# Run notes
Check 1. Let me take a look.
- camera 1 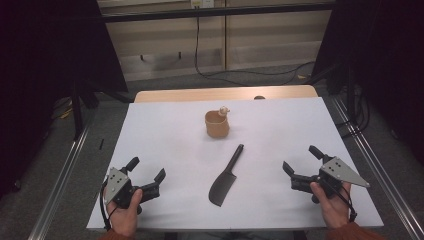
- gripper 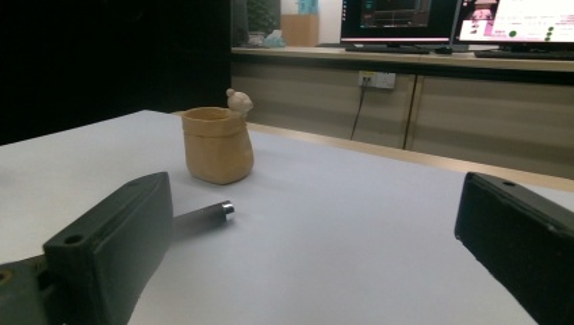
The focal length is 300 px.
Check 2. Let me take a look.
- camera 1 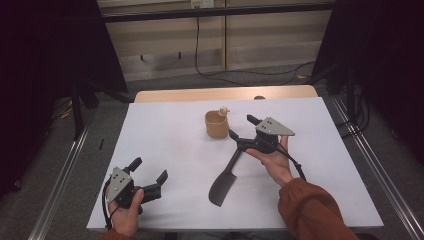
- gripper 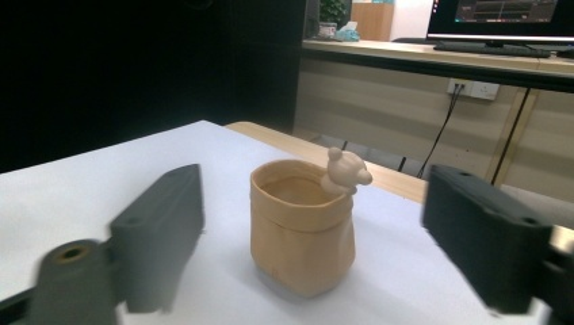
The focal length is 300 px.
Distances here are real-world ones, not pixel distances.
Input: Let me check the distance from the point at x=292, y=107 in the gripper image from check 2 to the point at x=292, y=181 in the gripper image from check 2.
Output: approx. 115.8 cm
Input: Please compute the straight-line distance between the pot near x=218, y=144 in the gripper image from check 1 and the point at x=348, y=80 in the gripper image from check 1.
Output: approx. 129.6 cm
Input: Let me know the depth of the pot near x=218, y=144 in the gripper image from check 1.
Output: approx. 33.0 cm
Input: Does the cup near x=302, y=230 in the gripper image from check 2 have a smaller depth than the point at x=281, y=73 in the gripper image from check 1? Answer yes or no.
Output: yes
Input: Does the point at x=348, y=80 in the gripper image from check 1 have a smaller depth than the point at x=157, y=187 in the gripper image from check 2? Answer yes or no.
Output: no
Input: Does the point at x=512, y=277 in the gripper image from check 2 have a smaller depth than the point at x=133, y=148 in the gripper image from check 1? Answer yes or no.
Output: yes
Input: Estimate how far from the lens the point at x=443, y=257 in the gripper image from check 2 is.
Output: approx. 25.6 cm
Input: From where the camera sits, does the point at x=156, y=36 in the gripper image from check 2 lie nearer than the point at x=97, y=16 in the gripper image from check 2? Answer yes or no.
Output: no
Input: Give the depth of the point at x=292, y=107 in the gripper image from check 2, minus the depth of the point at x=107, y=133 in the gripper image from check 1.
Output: 85.3 cm
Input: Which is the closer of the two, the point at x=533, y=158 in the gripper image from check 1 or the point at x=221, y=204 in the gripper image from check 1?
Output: the point at x=221, y=204 in the gripper image from check 1
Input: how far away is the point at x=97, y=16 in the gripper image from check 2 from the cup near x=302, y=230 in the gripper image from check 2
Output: approx. 72.0 cm
